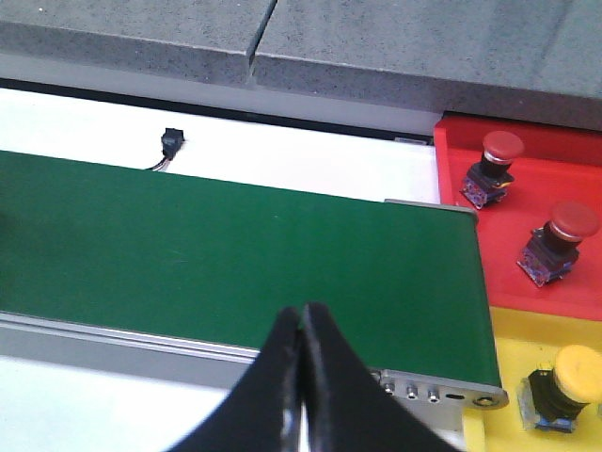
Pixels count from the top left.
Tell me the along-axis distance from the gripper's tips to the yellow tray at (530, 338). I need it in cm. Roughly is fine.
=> 23
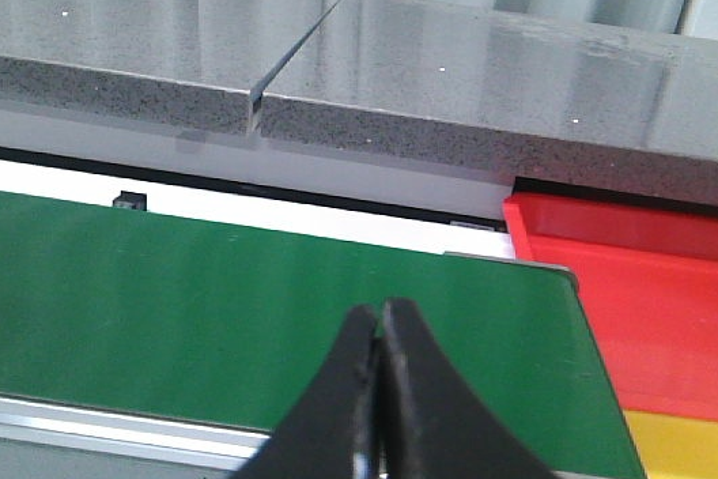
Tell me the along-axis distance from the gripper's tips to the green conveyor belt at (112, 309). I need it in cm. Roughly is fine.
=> 17
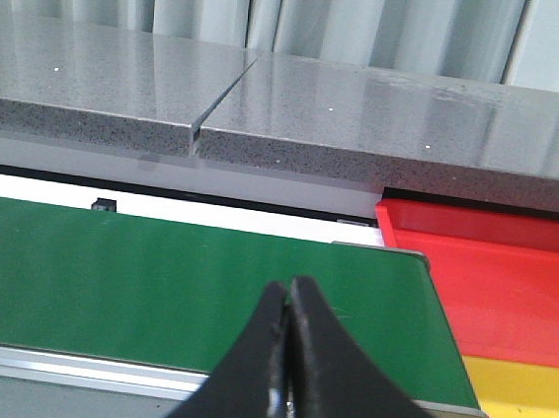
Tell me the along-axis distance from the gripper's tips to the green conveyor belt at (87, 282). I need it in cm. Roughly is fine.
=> 17
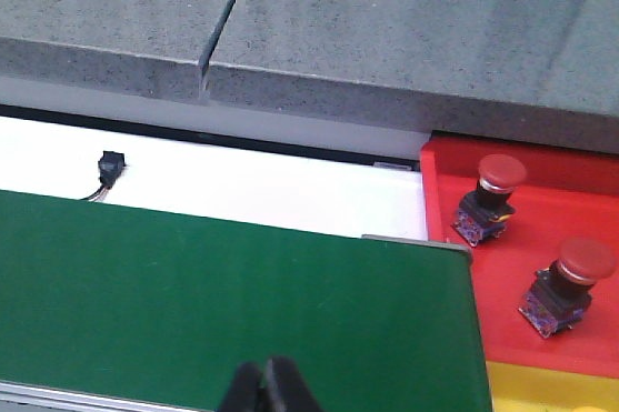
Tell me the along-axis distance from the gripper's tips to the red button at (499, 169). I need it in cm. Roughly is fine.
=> 34
